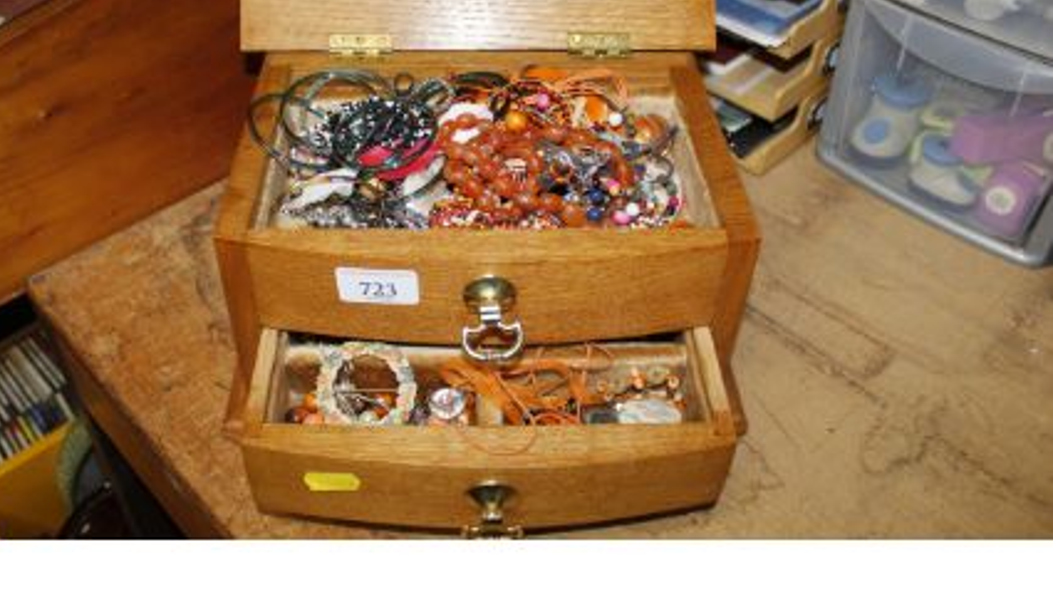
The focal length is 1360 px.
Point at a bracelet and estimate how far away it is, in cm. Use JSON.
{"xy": [360, 400], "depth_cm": 73.2}
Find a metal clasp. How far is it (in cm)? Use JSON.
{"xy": [491, 320], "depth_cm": 68.7}
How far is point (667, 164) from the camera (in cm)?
78.1
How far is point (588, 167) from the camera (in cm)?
75.6
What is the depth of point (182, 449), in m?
0.758
